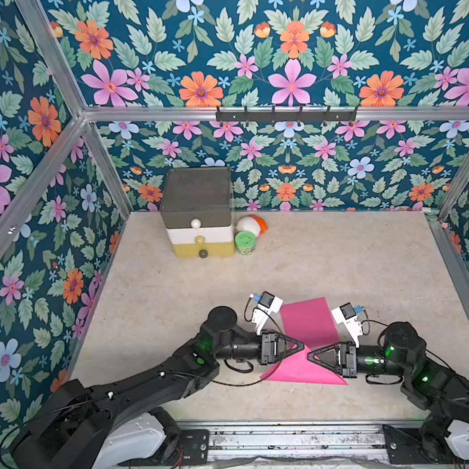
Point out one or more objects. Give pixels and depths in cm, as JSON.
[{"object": "small drawer cabinet", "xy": [195, 210], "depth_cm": 94.9}, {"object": "green lidded can", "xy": [246, 241], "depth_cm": 107.6}, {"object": "orange white plush toy", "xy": [254, 224], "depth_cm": 111.8}]
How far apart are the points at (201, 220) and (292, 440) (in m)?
0.611
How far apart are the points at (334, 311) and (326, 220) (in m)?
0.555
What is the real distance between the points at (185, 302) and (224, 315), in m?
0.410
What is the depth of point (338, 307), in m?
0.708
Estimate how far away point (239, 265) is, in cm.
108.4
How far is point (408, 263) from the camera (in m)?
1.085
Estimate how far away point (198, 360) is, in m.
0.631
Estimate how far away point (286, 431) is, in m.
0.782
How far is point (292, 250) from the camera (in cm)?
111.8
